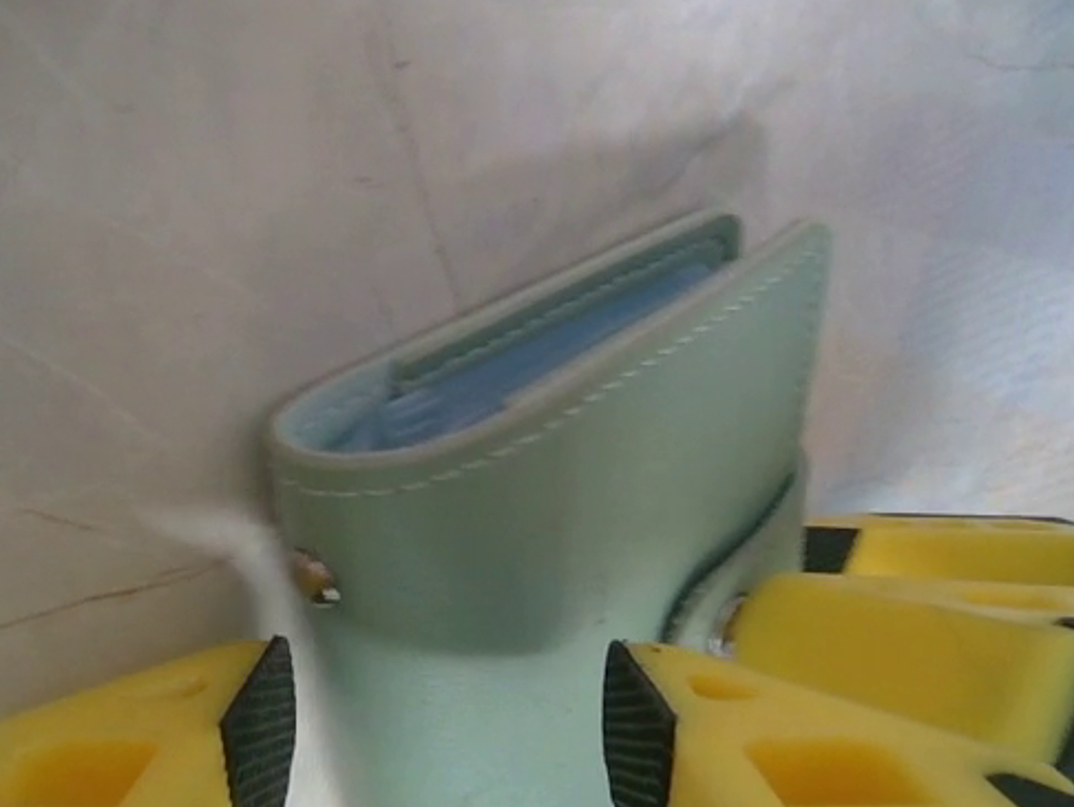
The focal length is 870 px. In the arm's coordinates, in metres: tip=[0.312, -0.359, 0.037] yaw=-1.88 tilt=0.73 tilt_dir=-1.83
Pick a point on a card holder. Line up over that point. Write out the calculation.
Card holder: pixel (566, 467)
Going straight down, the gripper lands at: (436, 676)
Error right in the picture ≈ 0.013 m
Error up in the picture ≈ 0.023 m
Picture right, in the arm's axes = (cos(yaw), sin(yaw)) = (cos(-1.88), sin(-1.88)) = (-0.304, -0.953)
Picture up, in the arm's axes = (-sin(yaw), cos(yaw)) = (0.953, -0.304)
Move = error right * picture right + error up * picture up = 0.013 * (-0.304, -0.953) + 0.023 * (0.953, -0.304) = (0.018, -0.019) m
New position = tip + move = (0.312, -0.359) + (0.018, -0.019) = (0.330, -0.378) m
Distance to move = sqrt(0.018^2 + (-0.019)^2) = 0.026 m
Lined up before moving (within 0.02 m)? 0.026 >= 0.02, so no
